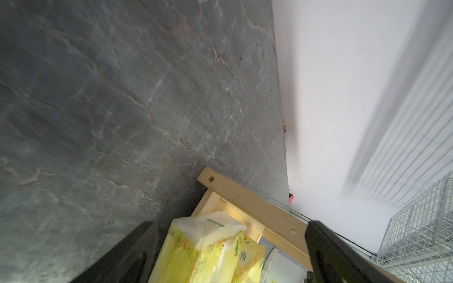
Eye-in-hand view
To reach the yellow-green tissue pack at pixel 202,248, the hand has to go left.
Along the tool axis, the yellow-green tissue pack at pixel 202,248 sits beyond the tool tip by 1.6 cm.
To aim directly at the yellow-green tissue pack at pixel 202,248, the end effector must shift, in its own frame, down.
